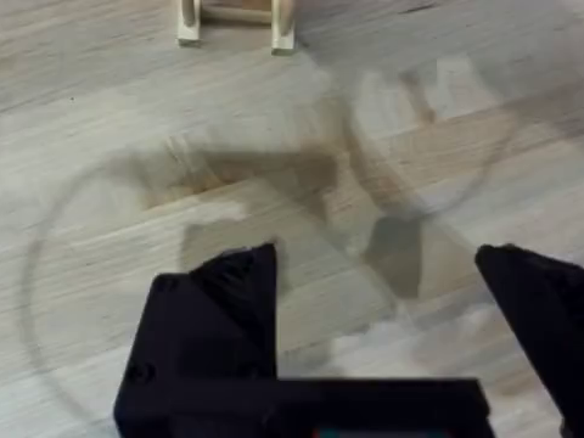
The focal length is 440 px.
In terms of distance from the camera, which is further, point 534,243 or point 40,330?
point 534,243

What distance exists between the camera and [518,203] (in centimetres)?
38.0

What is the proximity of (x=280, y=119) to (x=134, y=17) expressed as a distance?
128mm

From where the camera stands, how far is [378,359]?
36.1 centimetres

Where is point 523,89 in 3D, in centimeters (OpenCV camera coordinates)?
(19.3, -10.8, 37.8)

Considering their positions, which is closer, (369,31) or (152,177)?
(152,177)

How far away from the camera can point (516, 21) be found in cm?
37.4

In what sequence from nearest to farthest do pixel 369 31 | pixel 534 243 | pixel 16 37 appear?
1. pixel 16 37
2. pixel 369 31
3. pixel 534 243

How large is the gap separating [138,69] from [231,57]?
69 mm

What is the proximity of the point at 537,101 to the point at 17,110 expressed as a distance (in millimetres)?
406

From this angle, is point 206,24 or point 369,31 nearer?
point 206,24

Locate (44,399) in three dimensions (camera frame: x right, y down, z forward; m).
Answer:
(-0.179, 0.131, 0.313)

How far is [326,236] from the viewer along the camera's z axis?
1.148ft

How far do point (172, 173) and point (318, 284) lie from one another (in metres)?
0.141

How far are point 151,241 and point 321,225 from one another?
0.130 m

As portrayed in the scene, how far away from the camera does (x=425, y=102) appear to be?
36.2 centimetres

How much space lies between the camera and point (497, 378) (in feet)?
1.254

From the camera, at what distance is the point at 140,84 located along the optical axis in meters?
0.320

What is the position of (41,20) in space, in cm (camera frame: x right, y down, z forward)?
(-17.5, -13.9, 30.6)

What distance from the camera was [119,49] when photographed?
316 mm

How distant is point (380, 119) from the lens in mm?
355

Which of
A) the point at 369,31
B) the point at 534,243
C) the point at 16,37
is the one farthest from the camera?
the point at 534,243

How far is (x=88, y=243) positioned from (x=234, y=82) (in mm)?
160
